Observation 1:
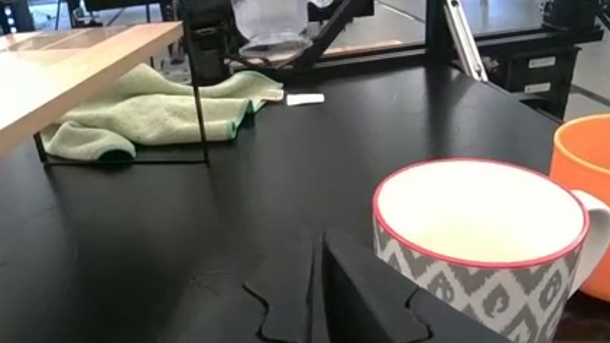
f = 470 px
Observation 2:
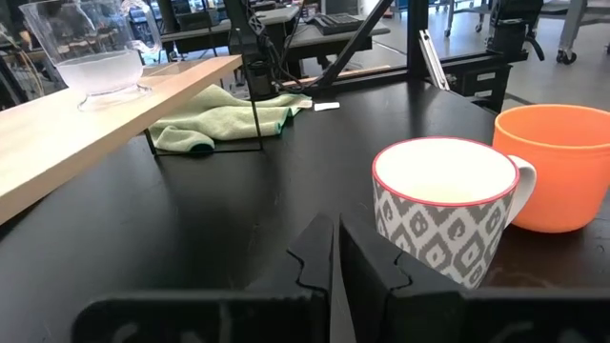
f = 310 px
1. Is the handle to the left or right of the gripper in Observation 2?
right
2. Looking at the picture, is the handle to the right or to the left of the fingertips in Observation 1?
right
